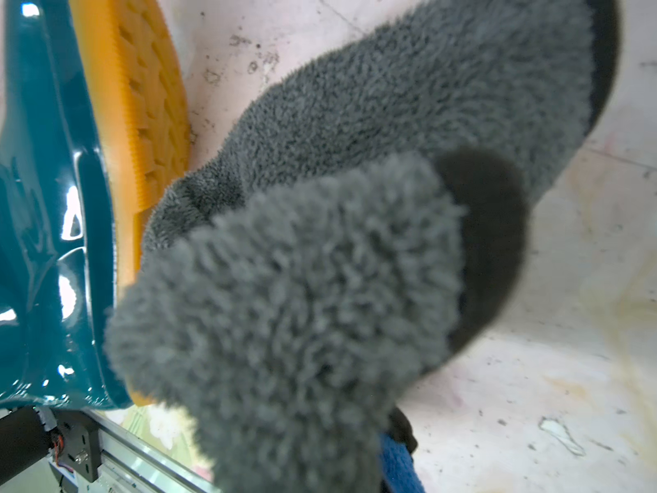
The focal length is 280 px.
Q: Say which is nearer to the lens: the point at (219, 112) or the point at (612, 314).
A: the point at (612, 314)
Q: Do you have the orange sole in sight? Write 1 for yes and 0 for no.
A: 1
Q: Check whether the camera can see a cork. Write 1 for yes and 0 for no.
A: 0
